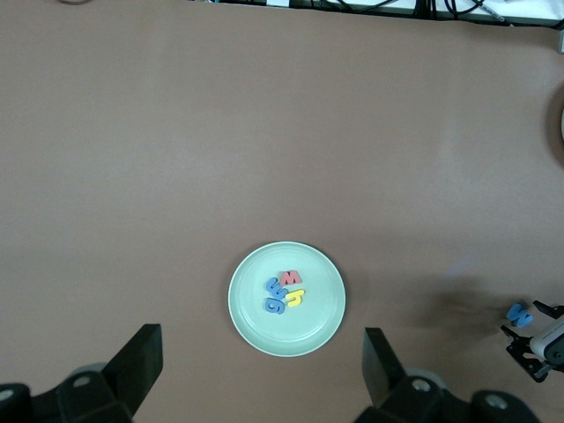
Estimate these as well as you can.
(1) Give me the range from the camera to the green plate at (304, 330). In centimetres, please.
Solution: 60.0 centimetres
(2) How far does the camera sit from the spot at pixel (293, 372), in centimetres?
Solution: 61.2 centimetres
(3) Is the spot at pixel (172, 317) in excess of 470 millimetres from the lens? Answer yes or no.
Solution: yes
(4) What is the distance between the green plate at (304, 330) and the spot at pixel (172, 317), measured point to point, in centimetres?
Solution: 23.7 centimetres
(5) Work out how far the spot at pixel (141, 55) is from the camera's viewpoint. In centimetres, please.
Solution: 59.1 centimetres
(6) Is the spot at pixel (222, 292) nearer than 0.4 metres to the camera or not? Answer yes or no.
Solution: no
